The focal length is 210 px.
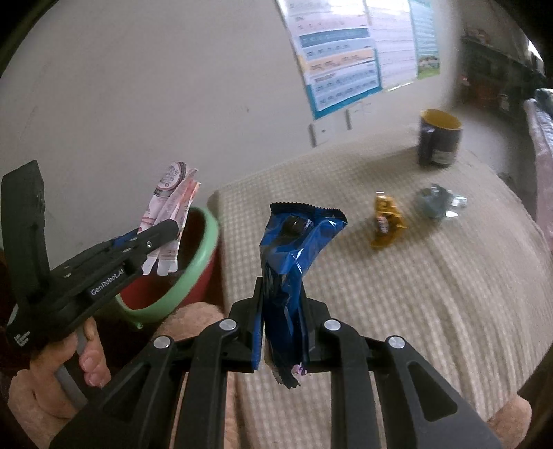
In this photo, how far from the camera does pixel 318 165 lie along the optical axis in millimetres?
375

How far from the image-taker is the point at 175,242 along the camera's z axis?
0.174 metres

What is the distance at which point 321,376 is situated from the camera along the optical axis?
183 millimetres

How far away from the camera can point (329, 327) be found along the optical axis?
3.00 inches

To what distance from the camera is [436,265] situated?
20.9 centimetres

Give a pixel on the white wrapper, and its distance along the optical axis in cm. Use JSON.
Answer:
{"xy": [171, 204], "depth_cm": 17.2}

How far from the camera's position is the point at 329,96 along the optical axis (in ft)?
1.882

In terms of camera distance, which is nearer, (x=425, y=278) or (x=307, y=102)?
(x=425, y=278)

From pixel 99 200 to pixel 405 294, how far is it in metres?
0.648

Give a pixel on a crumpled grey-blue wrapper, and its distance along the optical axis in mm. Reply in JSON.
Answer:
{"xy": [437, 202], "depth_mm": 225}

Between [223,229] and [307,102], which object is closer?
[223,229]

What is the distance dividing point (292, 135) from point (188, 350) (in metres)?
0.644

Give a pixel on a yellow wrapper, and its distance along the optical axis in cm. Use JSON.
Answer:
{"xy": [385, 225], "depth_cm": 24.0}

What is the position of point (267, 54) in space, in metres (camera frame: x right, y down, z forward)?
(-0.023, -0.459, 0.399)

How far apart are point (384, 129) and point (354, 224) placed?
0.807 metres

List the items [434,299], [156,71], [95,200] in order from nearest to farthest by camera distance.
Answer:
[434,299] < [156,71] < [95,200]

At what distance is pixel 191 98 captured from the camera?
1.281ft

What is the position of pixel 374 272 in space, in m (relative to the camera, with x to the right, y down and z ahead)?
(0.119, 0.047, 0.235)

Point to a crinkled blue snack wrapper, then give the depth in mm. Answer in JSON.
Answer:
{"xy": [294, 256], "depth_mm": 93}

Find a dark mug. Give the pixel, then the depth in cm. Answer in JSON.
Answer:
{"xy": [439, 138], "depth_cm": 24.8}

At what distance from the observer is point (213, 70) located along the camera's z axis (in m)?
0.371

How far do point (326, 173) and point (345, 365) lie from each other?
0.340 meters
